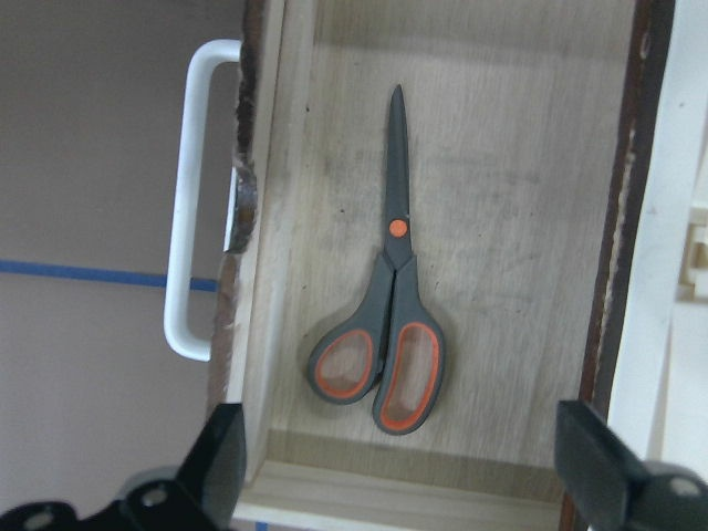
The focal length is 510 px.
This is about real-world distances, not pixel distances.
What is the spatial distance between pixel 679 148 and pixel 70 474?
1.543 ft

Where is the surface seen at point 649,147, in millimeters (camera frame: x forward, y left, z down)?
(194, -111, -44)

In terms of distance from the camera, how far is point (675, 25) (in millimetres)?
189

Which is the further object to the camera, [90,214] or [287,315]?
[90,214]

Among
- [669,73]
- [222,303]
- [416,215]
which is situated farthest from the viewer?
[416,215]

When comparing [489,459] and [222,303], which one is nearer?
[222,303]

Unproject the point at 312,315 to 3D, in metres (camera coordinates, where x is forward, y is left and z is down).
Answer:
(0.294, 0.027, 0.030)

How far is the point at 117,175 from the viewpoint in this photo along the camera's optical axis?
402 mm

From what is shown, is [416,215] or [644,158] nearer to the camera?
[644,158]

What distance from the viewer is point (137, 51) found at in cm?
39.8

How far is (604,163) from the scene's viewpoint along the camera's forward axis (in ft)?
0.925

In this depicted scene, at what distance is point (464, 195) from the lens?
284 millimetres

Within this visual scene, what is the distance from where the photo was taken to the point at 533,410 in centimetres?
29.1

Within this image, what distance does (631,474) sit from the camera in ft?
0.332

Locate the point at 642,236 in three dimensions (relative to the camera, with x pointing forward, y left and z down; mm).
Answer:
(198, -110, -11)

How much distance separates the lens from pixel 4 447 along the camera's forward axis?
0.410m

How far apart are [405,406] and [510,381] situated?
2.41 inches

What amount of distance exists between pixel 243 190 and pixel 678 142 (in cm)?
17.9

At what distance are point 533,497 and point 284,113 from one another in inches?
10.01

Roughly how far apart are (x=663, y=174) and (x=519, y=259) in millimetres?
101

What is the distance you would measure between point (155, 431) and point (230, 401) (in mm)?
213

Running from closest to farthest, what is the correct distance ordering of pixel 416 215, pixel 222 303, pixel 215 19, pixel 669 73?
pixel 669 73, pixel 222 303, pixel 416 215, pixel 215 19

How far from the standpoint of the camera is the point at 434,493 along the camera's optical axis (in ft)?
0.956
